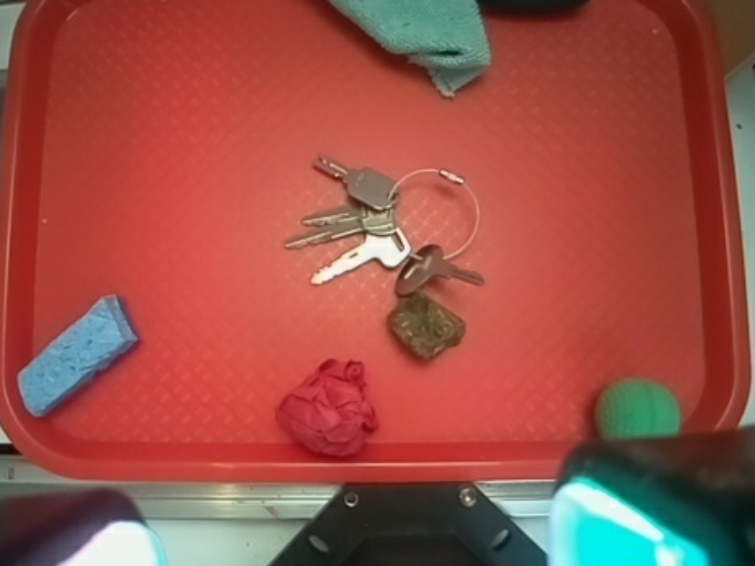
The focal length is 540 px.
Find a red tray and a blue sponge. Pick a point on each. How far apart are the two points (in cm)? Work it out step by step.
Red tray: at (194, 114), depth ≈ 30.5 cm
Blue sponge: at (77, 354), depth ≈ 27.1 cm
Difference across the image ≈ 14.5 cm
Depth difference = 30.5 - 27.1 = 3.4 cm
Distance = sqrt(difference across the image^2 + depth difference^2) = sqrt(14.5^2 + 3.4^2) = 14.9 cm
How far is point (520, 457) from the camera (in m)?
0.282
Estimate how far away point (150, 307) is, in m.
0.295
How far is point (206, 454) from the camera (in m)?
0.281
